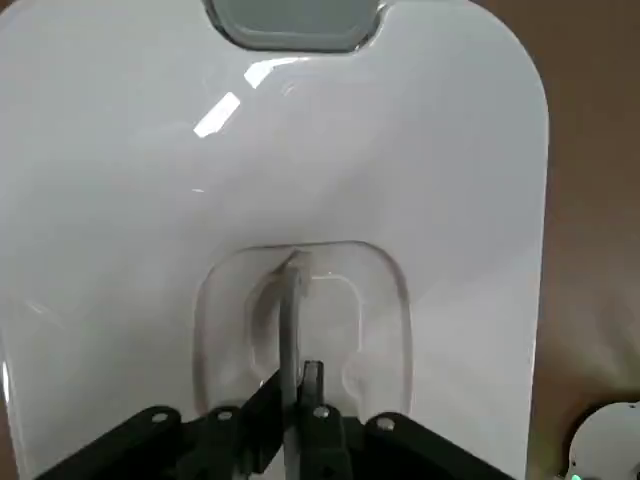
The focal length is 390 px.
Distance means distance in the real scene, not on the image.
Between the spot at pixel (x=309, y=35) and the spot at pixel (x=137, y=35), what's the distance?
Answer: 6.8 centimeters
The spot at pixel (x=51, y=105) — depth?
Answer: 14.3 centimeters
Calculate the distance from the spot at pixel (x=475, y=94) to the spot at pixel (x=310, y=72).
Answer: 8.4 centimeters
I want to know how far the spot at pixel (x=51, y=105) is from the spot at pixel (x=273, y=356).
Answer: 13.3 centimeters
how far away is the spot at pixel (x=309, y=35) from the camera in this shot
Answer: 16.2 centimeters
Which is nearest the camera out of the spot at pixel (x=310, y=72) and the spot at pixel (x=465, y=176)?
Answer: the spot at pixel (x=310, y=72)
